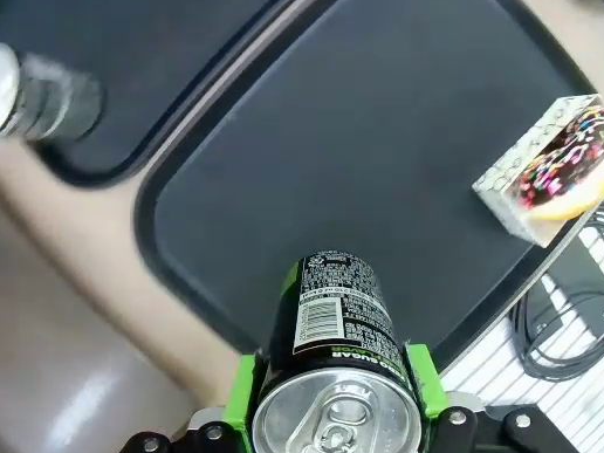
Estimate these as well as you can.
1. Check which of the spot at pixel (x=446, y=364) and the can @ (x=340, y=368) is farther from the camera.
The spot at pixel (x=446, y=364).
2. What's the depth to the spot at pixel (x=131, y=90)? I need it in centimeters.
29.1 cm.
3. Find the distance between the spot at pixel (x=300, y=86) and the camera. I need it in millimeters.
289 mm.
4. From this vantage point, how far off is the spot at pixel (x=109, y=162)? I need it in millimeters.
299 mm.
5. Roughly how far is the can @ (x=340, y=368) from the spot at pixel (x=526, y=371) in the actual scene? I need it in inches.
18.7 in.
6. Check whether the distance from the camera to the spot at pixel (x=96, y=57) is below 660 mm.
Yes.
